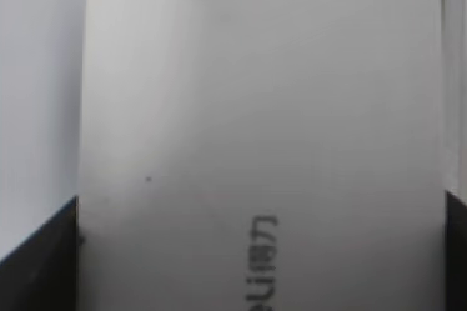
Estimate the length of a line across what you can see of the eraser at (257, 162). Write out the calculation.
Actual span ≈ 6.1 cm
Endpoints: (80, 162), (441, 162)
Span in pixels = 441 - 80 = 361 px
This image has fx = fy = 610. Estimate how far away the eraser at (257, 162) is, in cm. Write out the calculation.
Depth = focal length × actual span / span in pixels = 610 × 6.1 / 361 = 10.3 cm
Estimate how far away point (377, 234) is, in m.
0.103
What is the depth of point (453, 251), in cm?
9.8
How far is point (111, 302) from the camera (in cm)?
10.1
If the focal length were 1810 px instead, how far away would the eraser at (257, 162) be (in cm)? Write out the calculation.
Depth = focal length × actual span / span in pixels = 1810 × 6.1 / 361 = 30.6 cm
